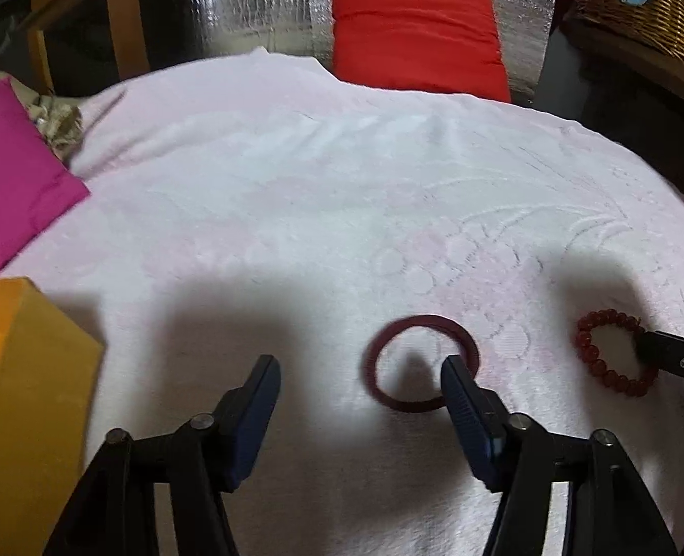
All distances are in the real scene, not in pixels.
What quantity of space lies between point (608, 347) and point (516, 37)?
0.892 meters

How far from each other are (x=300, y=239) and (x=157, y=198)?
16.1 centimetres

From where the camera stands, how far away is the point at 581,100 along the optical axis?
67.3 centimetres

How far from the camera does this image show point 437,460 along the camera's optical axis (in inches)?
4.17

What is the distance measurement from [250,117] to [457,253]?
0.319 metres

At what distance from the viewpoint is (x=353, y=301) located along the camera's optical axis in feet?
0.520

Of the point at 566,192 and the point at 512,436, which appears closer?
the point at 512,436

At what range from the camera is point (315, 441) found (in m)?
0.115

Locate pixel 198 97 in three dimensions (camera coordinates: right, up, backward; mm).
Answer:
(-206, 253, -353)

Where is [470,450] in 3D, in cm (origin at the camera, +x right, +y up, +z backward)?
(3.8, -5.2, -7.7)

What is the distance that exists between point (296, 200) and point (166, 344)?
0.130 meters

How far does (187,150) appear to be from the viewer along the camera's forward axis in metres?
0.327

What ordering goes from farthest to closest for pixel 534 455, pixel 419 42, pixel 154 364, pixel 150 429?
pixel 419 42
pixel 154 364
pixel 150 429
pixel 534 455

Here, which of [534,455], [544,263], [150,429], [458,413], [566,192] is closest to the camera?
[534,455]

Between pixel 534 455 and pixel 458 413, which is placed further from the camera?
pixel 458 413

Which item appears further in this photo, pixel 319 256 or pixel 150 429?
pixel 319 256

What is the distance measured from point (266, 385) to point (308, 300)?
2.55 inches

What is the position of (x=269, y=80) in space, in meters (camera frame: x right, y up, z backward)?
(-0.105, 0.276, -0.368)

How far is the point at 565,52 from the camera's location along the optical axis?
56.1 cm

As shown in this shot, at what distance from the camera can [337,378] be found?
133mm

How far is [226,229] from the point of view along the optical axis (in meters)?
0.200

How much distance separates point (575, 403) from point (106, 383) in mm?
240

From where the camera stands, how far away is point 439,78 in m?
0.516
